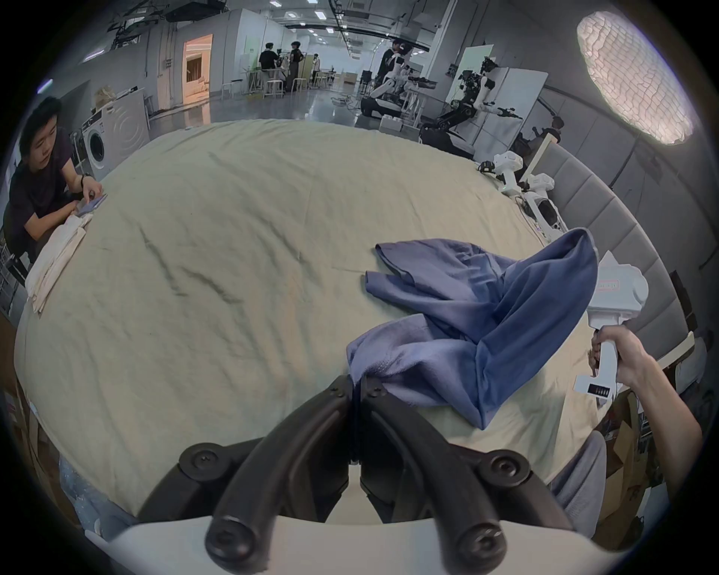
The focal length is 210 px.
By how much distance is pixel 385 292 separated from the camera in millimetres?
264

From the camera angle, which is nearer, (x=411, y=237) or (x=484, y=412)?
(x=484, y=412)

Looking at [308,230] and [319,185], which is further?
[319,185]

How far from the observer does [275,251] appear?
27.1 cm

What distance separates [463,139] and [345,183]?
2815mm

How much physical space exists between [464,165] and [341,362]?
3.110 feet

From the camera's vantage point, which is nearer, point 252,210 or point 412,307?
point 412,307

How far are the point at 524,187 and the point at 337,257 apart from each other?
1.07m

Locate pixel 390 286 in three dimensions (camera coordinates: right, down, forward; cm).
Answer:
(3.9, -0.3, 27.1)

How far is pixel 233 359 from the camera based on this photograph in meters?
0.18

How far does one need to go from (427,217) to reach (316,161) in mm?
295

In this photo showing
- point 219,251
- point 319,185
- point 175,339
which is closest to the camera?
point 175,339

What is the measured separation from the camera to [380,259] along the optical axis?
0.30 m

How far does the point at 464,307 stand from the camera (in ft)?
0.79

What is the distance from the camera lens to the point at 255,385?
7.01 inches

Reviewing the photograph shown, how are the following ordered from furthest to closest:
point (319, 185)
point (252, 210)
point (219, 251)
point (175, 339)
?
point (319, 185), point (252, 210), point (219, 251), point (175, 339)

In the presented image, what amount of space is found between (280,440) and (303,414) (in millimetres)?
16

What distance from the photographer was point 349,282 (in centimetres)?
26.9

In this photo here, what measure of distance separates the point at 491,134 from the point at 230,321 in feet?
11.61

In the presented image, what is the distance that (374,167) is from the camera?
1.601ft

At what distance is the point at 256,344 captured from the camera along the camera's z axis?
20.0cm

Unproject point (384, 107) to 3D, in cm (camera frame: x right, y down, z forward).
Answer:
(40.1, -297.1, 264.5)

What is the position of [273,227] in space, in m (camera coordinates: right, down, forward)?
(-0.129, -0.092, 0.295)
